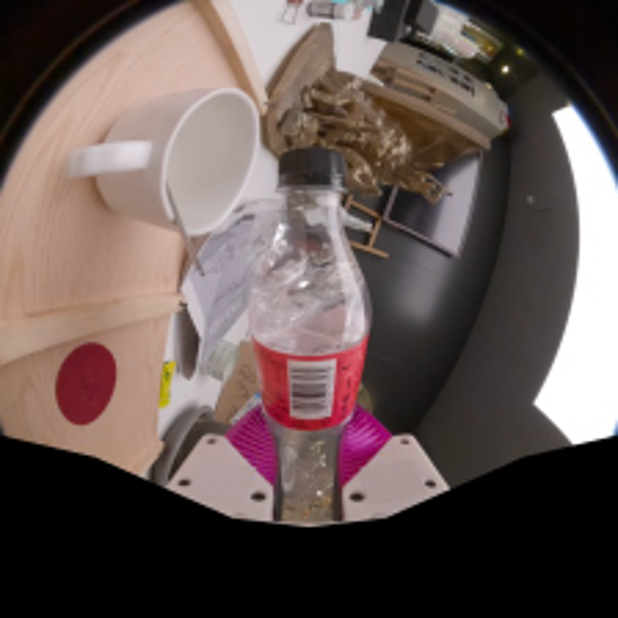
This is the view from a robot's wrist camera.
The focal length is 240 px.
Operator: Estimate the distance from the camera to the white ceramic mug @ (188,153). (Unit: centimeters)
Robot: 13.6
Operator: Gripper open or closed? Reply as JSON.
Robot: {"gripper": "closed around an object"}
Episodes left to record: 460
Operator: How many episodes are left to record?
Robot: There are 460 episodes left to record.
Operator: Depth reading at the point at (125,230) (centimeters)?
Robot: 14.5
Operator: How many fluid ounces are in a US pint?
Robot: There are 16 US fluid ounces in a US pint.
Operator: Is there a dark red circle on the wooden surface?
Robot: Yes, there is.
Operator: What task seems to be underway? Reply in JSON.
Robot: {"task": "picking up or moving a plastic bottle"}
